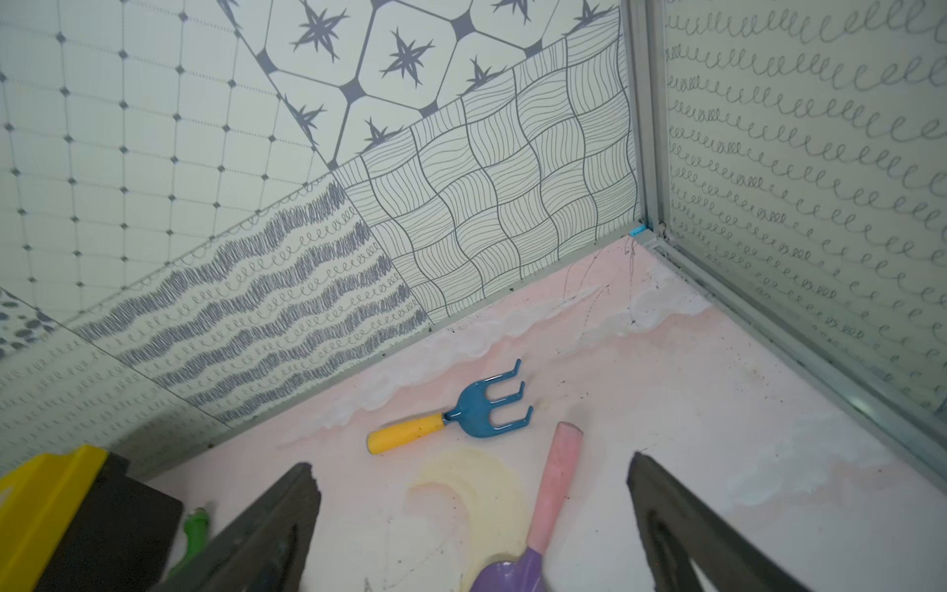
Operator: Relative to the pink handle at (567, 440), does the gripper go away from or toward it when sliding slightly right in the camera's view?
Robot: Toward.
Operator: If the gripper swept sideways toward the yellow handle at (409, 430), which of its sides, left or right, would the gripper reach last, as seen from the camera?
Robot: Left.
